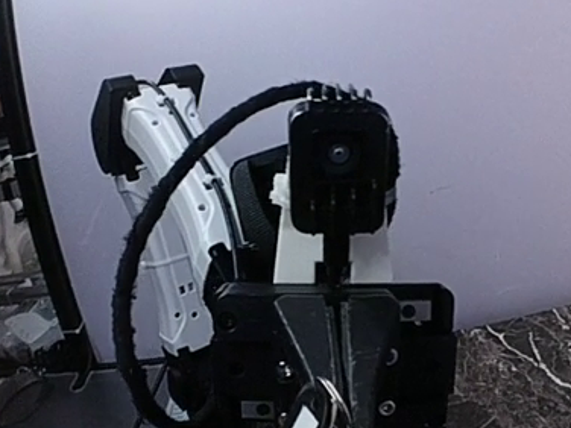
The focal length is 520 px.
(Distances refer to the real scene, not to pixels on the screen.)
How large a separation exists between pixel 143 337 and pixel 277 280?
2.105 ft

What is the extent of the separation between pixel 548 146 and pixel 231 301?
0.689 metres

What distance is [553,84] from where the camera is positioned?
698mm

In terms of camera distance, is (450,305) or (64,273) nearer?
(450,305)

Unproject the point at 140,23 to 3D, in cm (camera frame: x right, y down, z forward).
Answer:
(-20.2, -25.7, 66.2)

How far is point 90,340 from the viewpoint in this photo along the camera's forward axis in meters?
0.795

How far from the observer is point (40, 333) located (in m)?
0.887

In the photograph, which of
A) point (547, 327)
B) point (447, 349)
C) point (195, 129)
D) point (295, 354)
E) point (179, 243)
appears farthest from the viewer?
point (547, 327)

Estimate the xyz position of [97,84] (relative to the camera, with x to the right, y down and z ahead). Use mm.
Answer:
(-265, -179, 684)

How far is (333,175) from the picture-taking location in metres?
0.186

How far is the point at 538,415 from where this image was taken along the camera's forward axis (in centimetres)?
52.6

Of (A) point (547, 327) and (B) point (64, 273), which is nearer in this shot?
(A) point (547, 327)

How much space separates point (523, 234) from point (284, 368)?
689 millimetres

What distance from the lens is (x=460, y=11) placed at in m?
0.667

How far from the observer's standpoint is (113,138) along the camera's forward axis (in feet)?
1.481

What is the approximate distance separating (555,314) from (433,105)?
0.377 m

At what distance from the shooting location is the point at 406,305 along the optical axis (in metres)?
0.211

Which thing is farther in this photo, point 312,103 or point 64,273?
point 64,273

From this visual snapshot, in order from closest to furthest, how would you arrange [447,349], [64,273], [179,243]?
[447,349] < [179,243] < [64,273]

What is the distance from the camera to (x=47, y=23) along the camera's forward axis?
0.657 meters

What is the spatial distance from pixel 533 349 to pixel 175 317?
0.483 meters

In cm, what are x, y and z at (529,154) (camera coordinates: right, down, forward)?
(36.9, -9.3, 72.8)

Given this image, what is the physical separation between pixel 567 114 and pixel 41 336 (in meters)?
0.974
